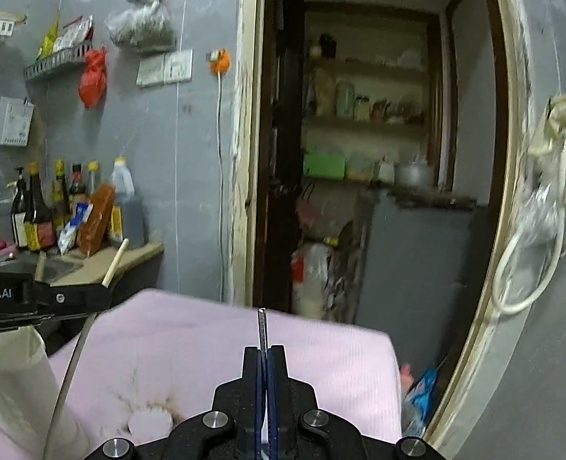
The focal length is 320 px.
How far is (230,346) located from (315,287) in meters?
1.353

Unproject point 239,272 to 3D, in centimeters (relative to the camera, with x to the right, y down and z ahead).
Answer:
(-11.9, 11.5, 86.2)

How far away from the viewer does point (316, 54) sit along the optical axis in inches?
72.58

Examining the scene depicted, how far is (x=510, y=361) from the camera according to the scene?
0.691 meters

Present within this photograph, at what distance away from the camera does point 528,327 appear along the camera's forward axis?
648 mm

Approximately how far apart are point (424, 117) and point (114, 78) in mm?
1780

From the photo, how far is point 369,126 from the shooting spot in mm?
1968

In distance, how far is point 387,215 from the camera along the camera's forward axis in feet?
3.545

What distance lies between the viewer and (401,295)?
3.737 ft

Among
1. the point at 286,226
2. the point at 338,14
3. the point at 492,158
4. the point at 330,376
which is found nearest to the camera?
the point at 330,376

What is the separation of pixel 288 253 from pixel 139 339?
1.247 metres

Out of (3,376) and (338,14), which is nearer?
(3,376)

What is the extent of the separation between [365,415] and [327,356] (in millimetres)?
121

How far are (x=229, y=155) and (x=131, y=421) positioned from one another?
0.654 m

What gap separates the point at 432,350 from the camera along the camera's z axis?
1.166 meters

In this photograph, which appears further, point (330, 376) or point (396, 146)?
point (396, 146)

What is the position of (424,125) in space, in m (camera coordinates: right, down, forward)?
(0.915, -0.695, 1.840)

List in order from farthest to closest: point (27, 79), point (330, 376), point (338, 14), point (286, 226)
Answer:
point (338, 14), point (286, 226), point (27, 79), point (330, 376)

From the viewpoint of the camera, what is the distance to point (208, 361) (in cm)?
38.9

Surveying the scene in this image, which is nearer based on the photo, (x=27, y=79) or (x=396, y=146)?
(x=27, y=79)

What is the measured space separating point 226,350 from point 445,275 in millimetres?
979

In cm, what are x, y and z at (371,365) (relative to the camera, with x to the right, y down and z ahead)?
(12.9, 18.8, 41.1)

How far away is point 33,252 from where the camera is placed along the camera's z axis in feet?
2.410
